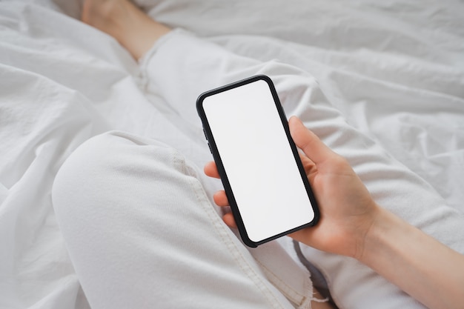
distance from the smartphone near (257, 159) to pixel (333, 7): 0.236m
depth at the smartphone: 0.439m
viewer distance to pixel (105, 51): 0.571m
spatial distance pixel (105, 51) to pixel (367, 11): 0.311m
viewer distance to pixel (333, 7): 0.565m
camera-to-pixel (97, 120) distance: 0.504m
